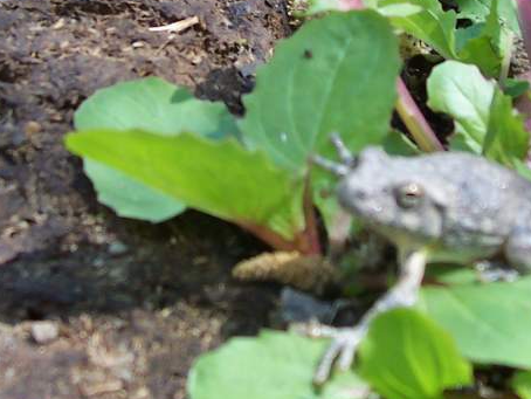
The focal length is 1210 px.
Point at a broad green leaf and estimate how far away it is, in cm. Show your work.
Location: (201, 174)
Opposite edges: (67, 136), (300, 206)
Size in pixels = √((300 - 67)² + (206 - 136)²) = 243 px
Physical size ≈ 4.2 cm
Depth = focal length · physical size / size in pixels = 1210 · 4.2 / 243 = 20.9 cm
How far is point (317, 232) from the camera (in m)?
0.231
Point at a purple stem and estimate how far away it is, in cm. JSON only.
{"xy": [356, 4], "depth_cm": 25.0}
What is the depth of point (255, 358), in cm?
20.0
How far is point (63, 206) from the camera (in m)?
0.236
